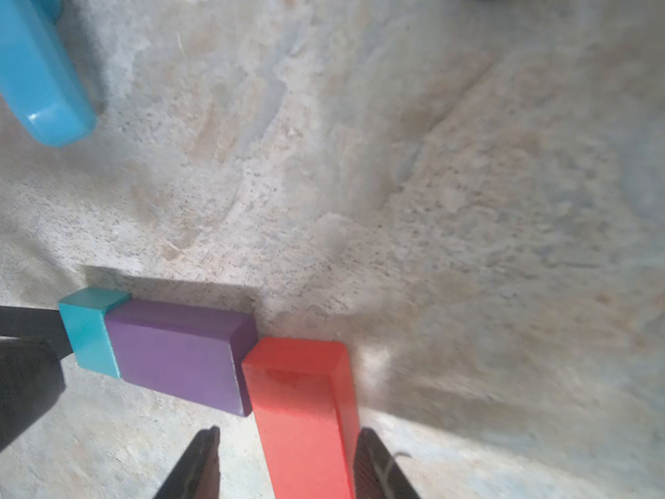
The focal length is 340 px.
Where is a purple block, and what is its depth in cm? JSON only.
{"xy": [183, 348], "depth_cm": 11.5}
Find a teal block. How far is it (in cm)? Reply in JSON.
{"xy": [85, 306], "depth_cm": 13.5}
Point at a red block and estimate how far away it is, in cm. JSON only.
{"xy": [297, 371], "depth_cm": 9.4}
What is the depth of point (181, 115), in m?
0.105
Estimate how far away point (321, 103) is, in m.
0.085
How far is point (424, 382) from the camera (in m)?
0.098
